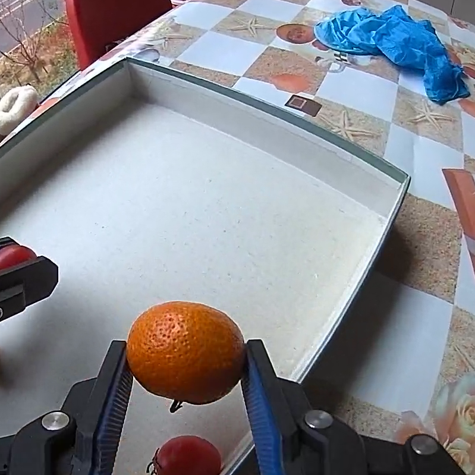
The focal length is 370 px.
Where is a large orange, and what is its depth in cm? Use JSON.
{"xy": [185, 348], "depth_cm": 9.9}
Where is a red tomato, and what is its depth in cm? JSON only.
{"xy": [185, 461], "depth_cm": 12.0}
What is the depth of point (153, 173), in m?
0.215
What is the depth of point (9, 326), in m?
0.172
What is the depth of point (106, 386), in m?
0.092
